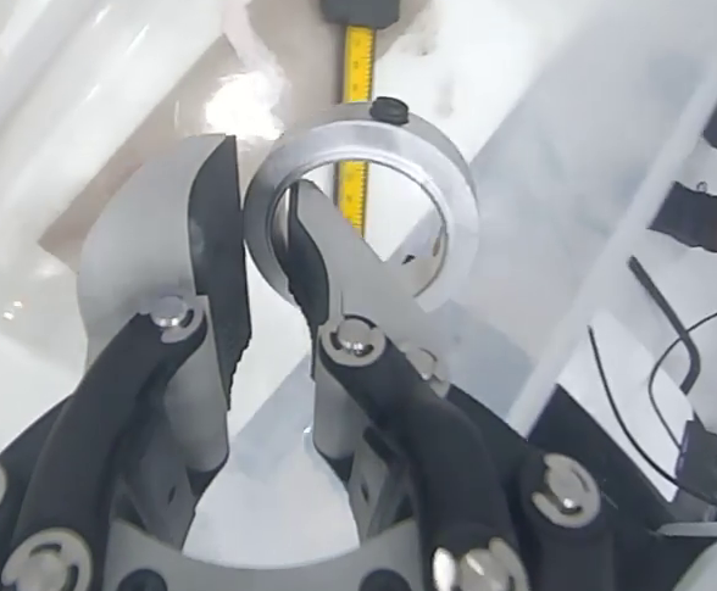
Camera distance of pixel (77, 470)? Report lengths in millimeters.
~74 mm
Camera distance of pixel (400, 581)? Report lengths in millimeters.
~69 mm
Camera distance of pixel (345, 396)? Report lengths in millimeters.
~93 mm
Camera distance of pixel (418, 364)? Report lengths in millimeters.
~97 mm
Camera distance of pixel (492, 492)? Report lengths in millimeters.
~79 mm
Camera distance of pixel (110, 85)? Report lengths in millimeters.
~218 mm
